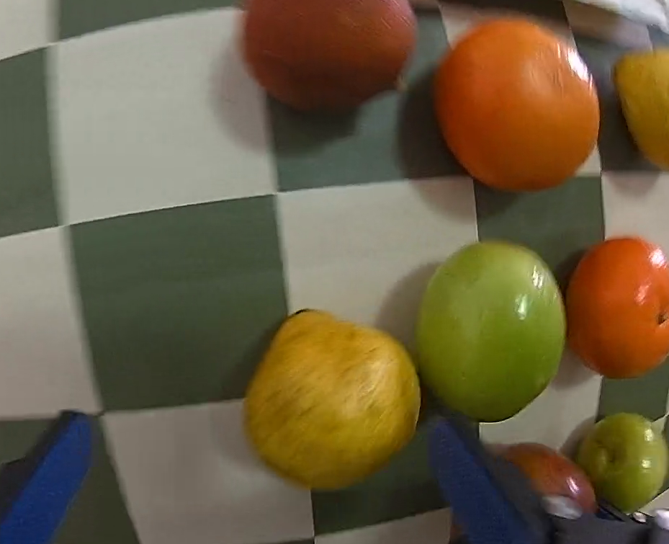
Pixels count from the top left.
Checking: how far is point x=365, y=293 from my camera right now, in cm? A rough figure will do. Somewhere near 16cm.
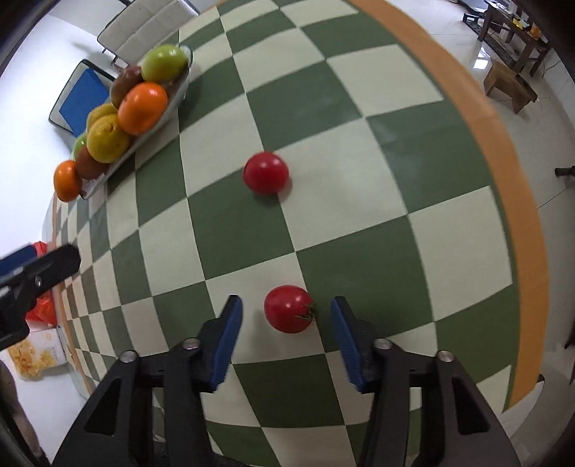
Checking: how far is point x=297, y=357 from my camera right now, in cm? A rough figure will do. Somewhere near 15cm.
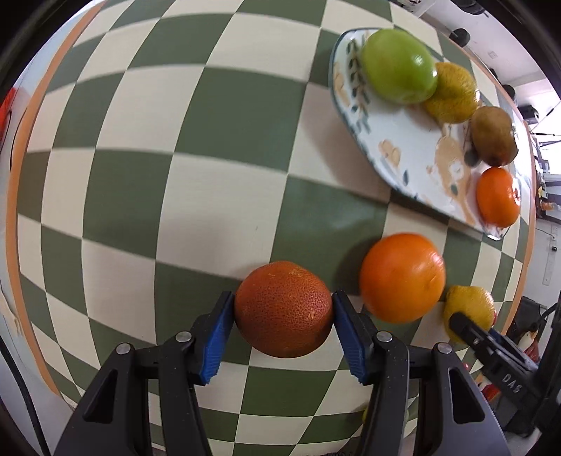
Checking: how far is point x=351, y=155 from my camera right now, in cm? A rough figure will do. Somewhere near 14cm.
